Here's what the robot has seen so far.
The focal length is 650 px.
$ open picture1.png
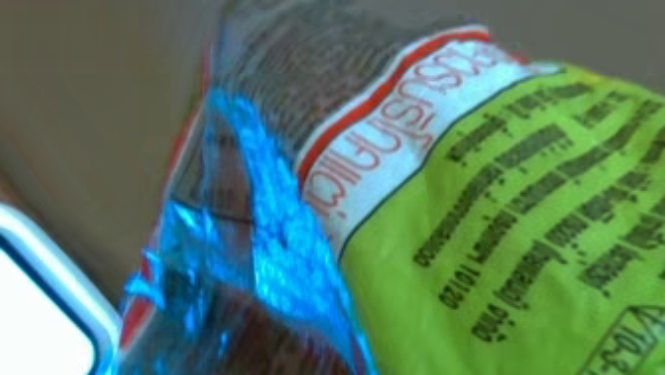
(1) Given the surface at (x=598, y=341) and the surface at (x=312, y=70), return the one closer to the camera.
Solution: The surface at (x=598, y=341) is the nearer one.
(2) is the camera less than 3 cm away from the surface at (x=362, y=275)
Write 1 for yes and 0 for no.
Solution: 0
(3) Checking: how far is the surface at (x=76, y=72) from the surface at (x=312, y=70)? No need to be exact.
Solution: Estimated: 19 cm.
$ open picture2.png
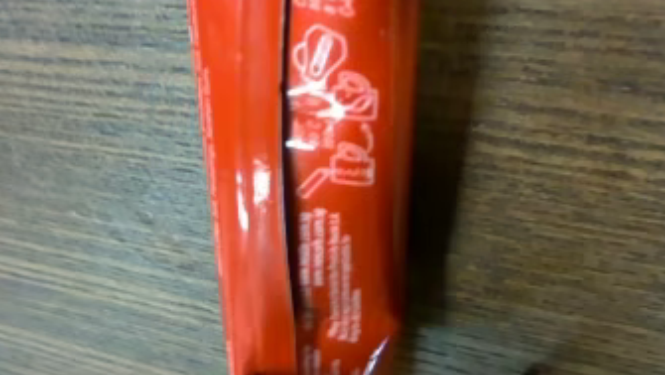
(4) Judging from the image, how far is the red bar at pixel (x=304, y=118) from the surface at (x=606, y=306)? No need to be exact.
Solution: Just about 5 cm.
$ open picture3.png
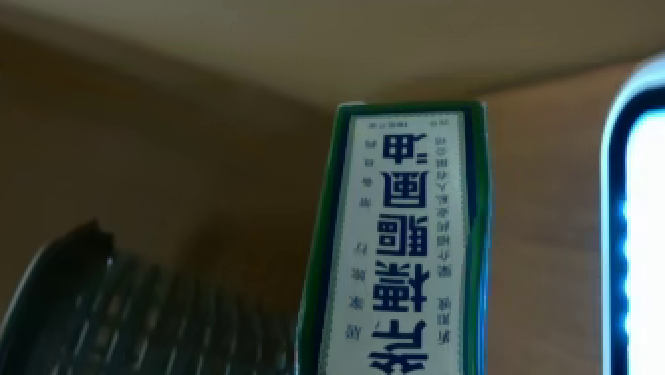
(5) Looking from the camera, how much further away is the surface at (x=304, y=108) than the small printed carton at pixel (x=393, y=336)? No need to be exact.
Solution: It's 80 cm deeper.
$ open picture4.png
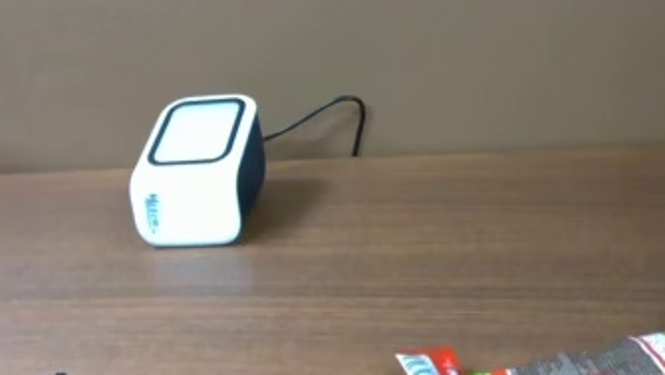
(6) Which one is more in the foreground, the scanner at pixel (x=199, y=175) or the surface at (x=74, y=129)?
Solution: The scanner at pixel (x=199, y=175) is closer.
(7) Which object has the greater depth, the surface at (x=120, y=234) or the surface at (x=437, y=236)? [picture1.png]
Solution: The surface at (x=120, y=234), by depth.
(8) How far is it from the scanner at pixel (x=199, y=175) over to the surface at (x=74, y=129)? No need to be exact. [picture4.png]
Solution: My estimate is 27 cm.
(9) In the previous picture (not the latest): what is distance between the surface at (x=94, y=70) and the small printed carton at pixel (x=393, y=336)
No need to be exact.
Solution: It's about 86 cm.
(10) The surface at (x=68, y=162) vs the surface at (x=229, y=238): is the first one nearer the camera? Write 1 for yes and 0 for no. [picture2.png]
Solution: 0
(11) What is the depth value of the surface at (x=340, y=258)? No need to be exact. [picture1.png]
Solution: The camera is 8 cm from the surface at (x=340, y=258).
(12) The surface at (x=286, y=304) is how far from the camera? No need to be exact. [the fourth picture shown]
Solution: Its depth is about 44 cm.
